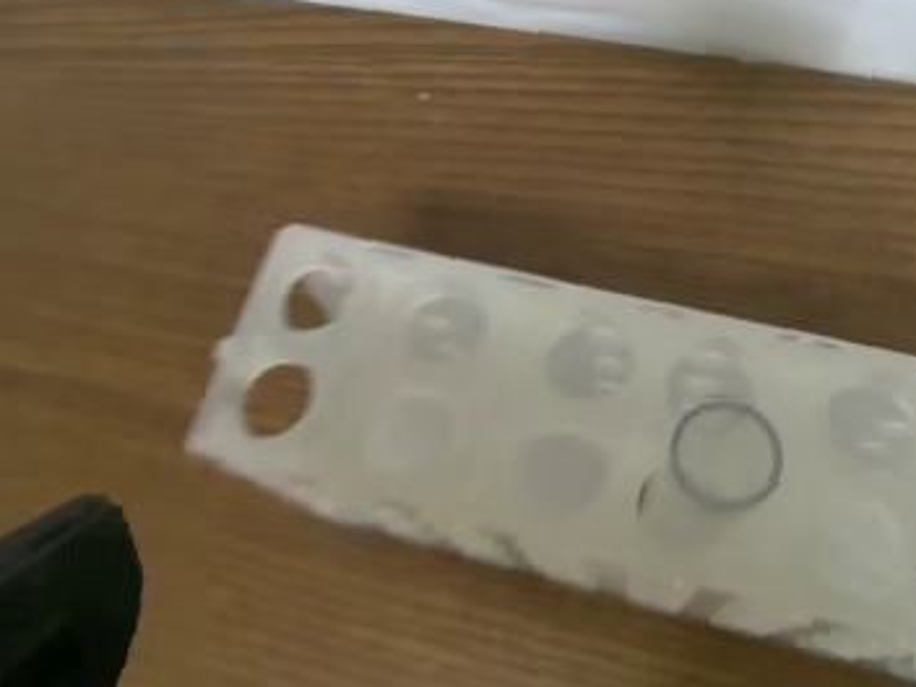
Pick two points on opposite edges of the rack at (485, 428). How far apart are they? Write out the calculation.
Actual span ≈ 5.7 cm
Edge pixels: (628, 596), (689, 308)
Span in the image = √((689 − 628)² + (596 − 308)²) = 294 px
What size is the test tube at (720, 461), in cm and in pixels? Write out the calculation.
Actual span ≈ 3.1 cm
Edge pixels: (649, 532), (764, 418)
Span in the image = √((764 − 649)² + (532 − 418)²) = 162 px
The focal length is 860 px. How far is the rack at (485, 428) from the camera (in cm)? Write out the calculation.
Distance from the camera = focal length × actual span ÷ span in the image = 860 × 5.7 ÷ 294 = 16.7 cm
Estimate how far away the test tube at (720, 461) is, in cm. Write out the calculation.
Distance from the camera = focal length × actual span ÷ span in the image = 860 × 3.1 ÷ 162 = 16.5 cm
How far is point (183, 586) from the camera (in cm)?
25.5
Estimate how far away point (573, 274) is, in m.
0.285
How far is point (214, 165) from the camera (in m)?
0.318
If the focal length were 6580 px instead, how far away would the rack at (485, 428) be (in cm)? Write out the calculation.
Distance from the camera = focal length × actual span ÷ span in the image = 6580 × 5.7 ÷ 294 = 127.6 cm
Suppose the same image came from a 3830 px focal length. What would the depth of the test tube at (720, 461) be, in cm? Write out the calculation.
Distance from the camera = focal length × actual span ÷ span in the image = 3830 × 3.1 ÷ 162 = 73.3 cm
